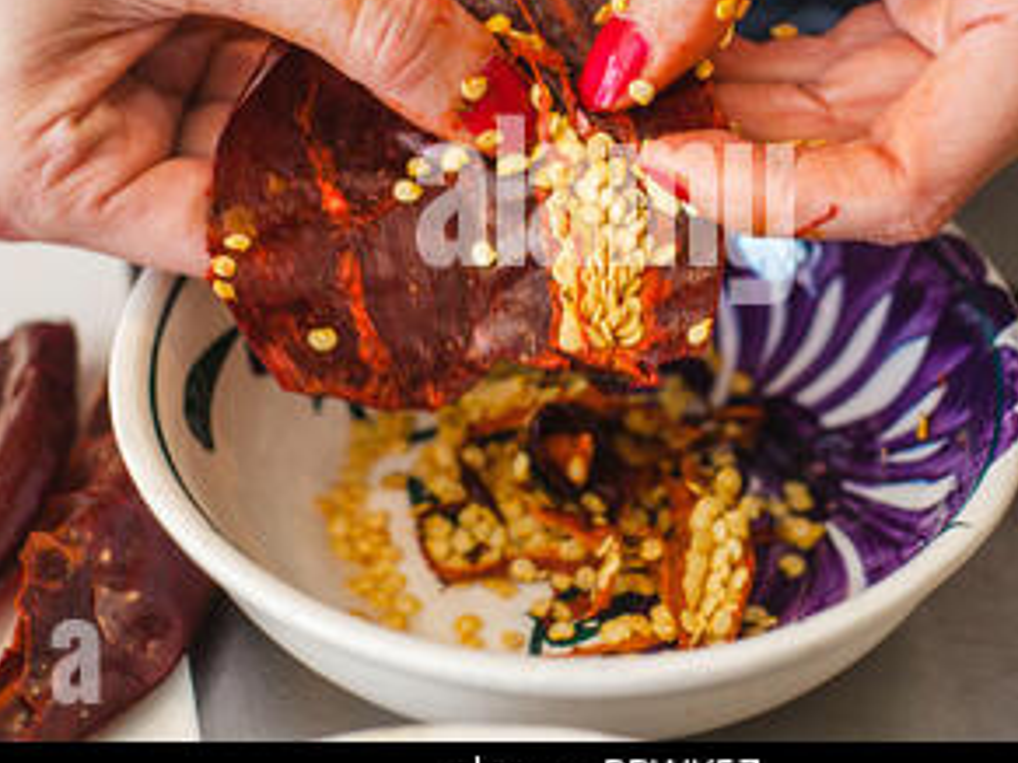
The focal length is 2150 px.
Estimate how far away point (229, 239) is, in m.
0.39
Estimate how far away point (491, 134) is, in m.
0.39
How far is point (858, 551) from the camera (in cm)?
40.5
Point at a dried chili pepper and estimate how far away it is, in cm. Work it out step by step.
Location: (92, 593)
Opposite edges: (40, 740), (106, 400)
Span in the image = √((106 - 40)² + (740 - 400)²) = 346 px
Real span ≈ 6.3 cm
Depth = focal length · real span / span in the image = 2150 · 6.3 / 346 = 39.1 cm
